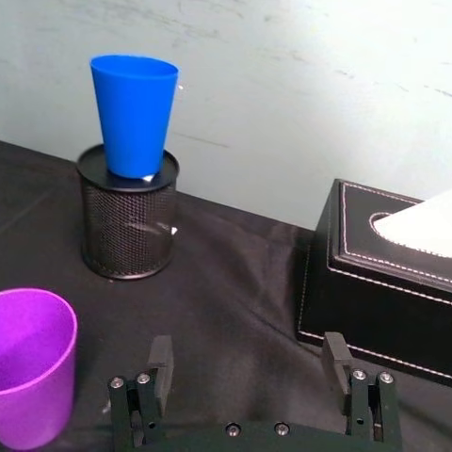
Input: Length of the blue cup at (x=134, y=87), in inches? Return JSON.
Output: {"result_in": 3.7}
Input: Give me the width of the blue cup at (x=134, y=87), please. In inches, please. Return JSON.
Output: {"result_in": 2.0}
